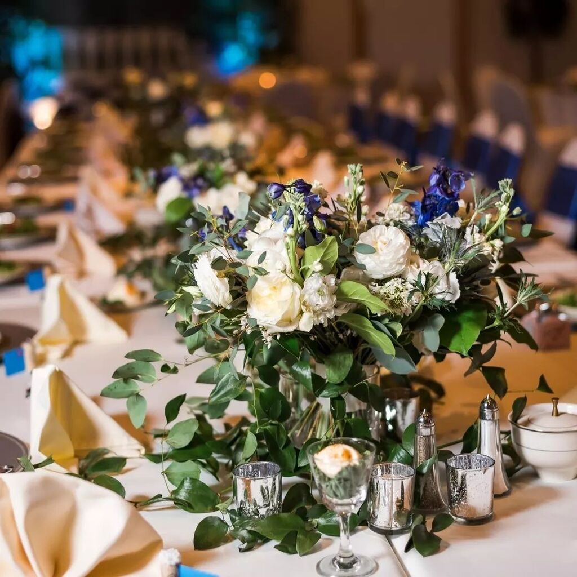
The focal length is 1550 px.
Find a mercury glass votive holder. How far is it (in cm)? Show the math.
Location: (470, 487)
Edge pixels: (469, 453), (471, 524)
Span in the image = sqrt((471 - 469)^2 + (524 - 453)^2) = 71 px
Actual span: about 7.1 cm
Distance from the camera = focal length * actual span / span in the image = 1550 * 7.1 / 71 = 155.0 cm
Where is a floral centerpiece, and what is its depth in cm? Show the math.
Location: (324, 320)
Edge pixels: (134, 424), (511, 199)
Span in the image = sqrt((511 - 134)^2 + (424 - 199)^2) = 439 px
Actual span: about 45.8 cm
Distance from the camera = focal length * actual span / span in the image = 1550 * 45.8 / 439 = 161.7 cm
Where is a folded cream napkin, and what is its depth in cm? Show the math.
Location: (70, 422)
Edge pixels: (30, 392), (141, 456)
Span in the image = sqrt((141 - 30)^2 + (456 - 392)^2) = 128 px
Actual span: about 14.7 cm
Distance from the camera = focal length * actual span / span in the image = 1550 * 14.7 / 128 = 178.0 cm
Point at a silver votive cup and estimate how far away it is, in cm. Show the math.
Location: (390, 497)
Edge pixels: (387, 533), (393, 462)
Span in the image = sqrt((393 - 387)^2 + (533 - 462)^2) = 71 px
Actual span: about 7.0 cm
Distance from the camera = focal length * actual span / span in the image = 1550 * 7.0 / 71 = 152.8 cm
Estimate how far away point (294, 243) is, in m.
1.545
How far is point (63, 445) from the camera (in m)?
1.752
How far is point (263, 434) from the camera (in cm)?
164.4
